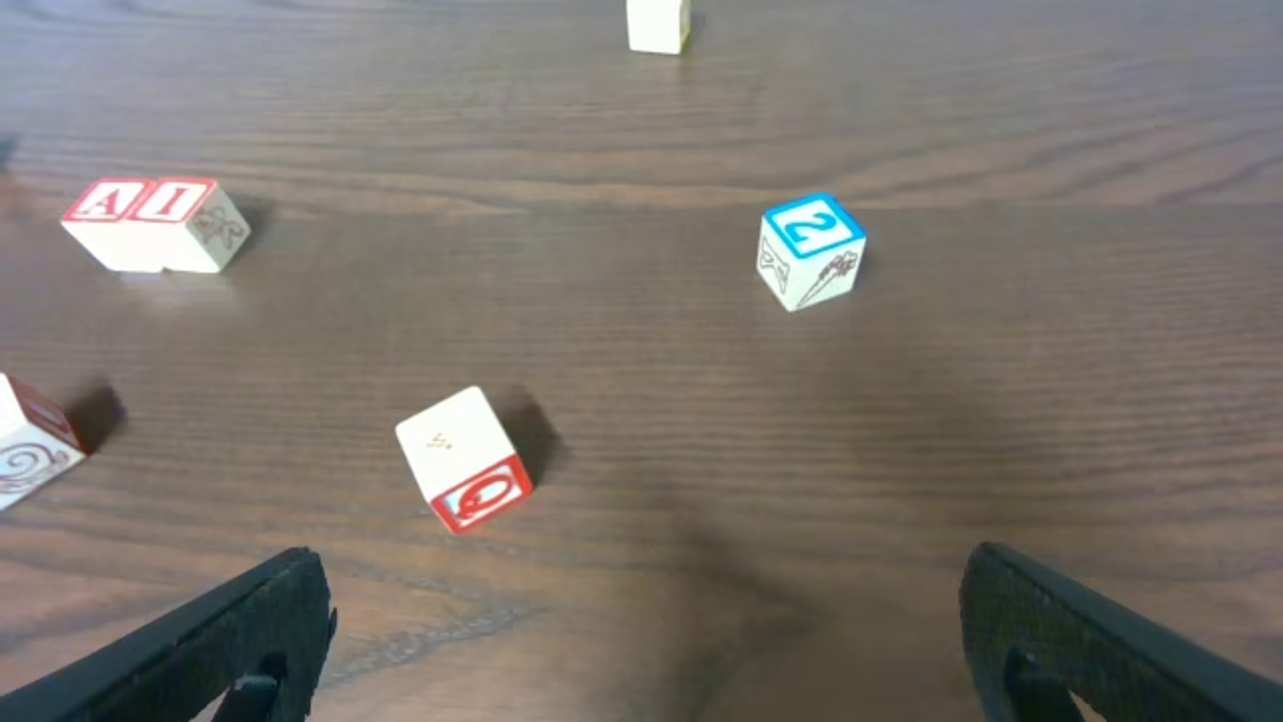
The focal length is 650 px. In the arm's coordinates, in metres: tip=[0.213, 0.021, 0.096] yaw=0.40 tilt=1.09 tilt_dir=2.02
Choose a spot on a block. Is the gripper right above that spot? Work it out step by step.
Block: pixel (462, 454)
Where the gripper would land: (669, 720)
Error right in the image ≈ -0.063 m
Error up in the image ≈ 0.070 m
Image right, in the arm's axes = (cos(yaw), sin(yaw)) = (cos(0.40), sin(0.40)) = (0.921, 0.389)
Image up, in the arm's axes = (-sin(yaw), cos(yaw)) = (-0.389, 0.921)
Move = error right * image right + error up * image up = -0.063 * (0.921, 0.389) + 0.070 * (-0.389, 0.921) = (-0.085, 0.040) m
New position = tip + move = (0.213, 0.021) + (-0.085, 0.040) = (0.128, 0.061) m
Length of the move = sqrt((-0.085)^2 + 0.040^2) = 0.094 m
Lined up (within 0.02 m)? 0.094 >= 0.02, so no
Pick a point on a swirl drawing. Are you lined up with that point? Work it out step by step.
Swirl drawing: pixel (33, 464)
Where the gripper would land: (669, 720)
Error right in the image ≈ -0.223 m
Error up in the image ≈ 0.078 m
Image right, in the arm's axes = (cos(yaw), sin(yaw)) = (cos(0.40), sin(0.40)) = (0.921, 0.389)
Image up, in the arm's axes = (-sin(yaw), cos(yaw)) = (-0.389, 0.921)
Move = error right * image right + error up * image up = -0.223 * (0.921, 0.389) + 0.078 * (-0.389, 0.921) = (-0.236, -0.015) m
New position = tip + move = (0.213, 0.021) + (-0.236, -0.015) = (-0.023, 0.006) m
Length of the move = sqrt((-0.236)^2 + (-0.015)^2) = 0.236 m
Lined up (within 0.02 m)? 0.236 >= 0.02, so no
